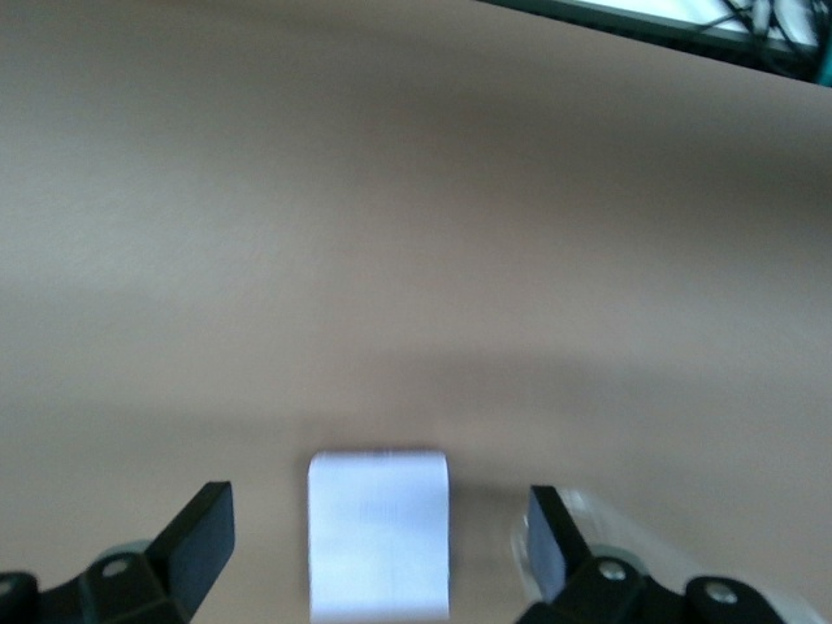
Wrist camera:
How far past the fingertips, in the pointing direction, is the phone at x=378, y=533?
Around 0.095 m

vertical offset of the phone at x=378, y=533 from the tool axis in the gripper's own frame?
Down by 0.068 m

